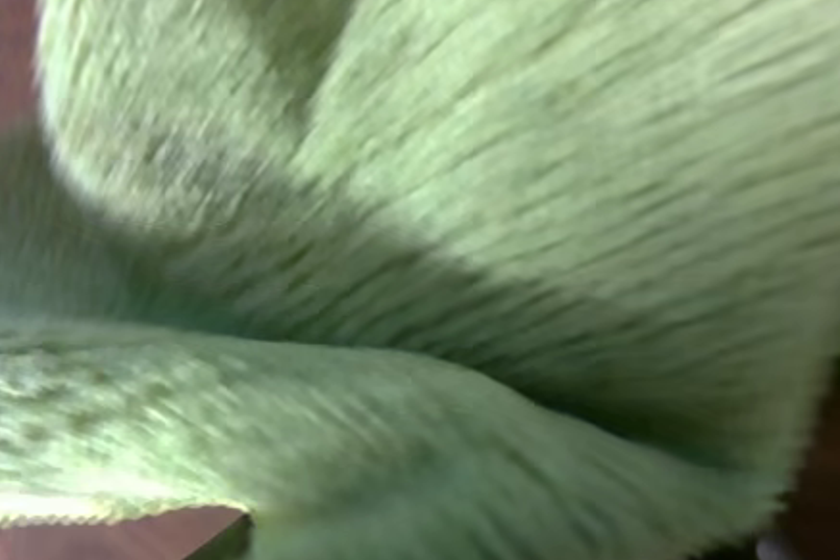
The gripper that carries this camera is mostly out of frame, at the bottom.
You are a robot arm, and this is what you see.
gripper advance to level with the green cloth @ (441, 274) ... 1 in
